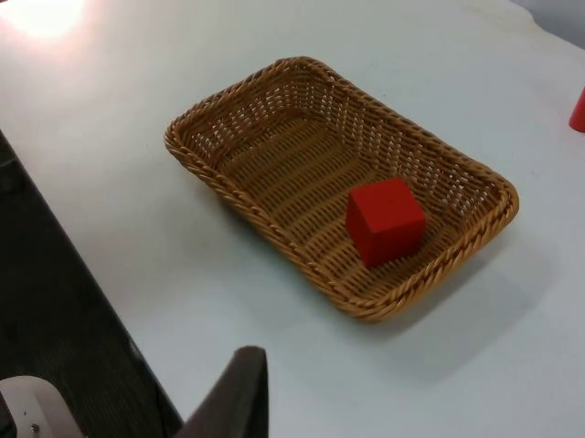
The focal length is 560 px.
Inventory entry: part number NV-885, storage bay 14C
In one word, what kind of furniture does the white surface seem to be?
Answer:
Table
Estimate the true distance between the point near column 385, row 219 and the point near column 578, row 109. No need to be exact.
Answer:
About 12 inches
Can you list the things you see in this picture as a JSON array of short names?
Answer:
["wicker basket", "red cube", "partly visible red object", "white table", "dark gripper part"]
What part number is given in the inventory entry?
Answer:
NV-885
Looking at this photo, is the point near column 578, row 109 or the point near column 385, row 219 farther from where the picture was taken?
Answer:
The point near column 578, row 109
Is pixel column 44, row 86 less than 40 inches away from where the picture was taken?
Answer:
Yes
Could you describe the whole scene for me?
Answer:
A brown wicker basket sits on a smooth white surface with a red cube inside it. Another red object is partly visible at the right edge, and a bright reflection shines at the upper left. Dark parts, likely of a gripper, show at the bottom, and there is a dark area along the left side.
